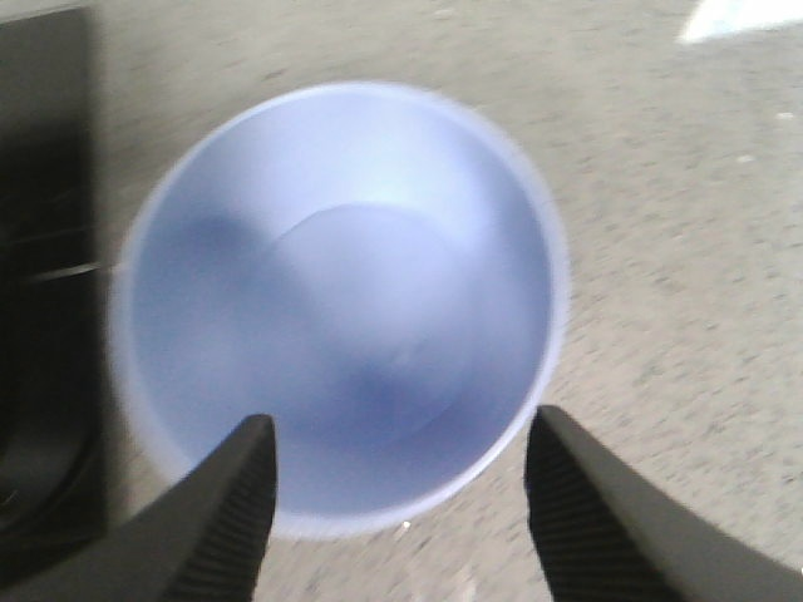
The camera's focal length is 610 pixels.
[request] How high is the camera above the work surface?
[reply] The camera is at 271 millimeters.
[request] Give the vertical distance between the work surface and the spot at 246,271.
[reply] It's 19 millimeters up.
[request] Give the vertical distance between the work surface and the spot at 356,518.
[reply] It's 74 millimeters up.
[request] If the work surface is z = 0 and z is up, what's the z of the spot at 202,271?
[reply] Its height is 39 millimeters.
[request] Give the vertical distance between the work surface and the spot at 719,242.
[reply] Its height is 0 millimeters.
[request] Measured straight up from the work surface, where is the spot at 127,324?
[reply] It's 71 millimeters up.
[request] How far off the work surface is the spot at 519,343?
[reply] It's 55 millimeters up.
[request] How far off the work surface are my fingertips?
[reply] The tips are 150 millimeters up.
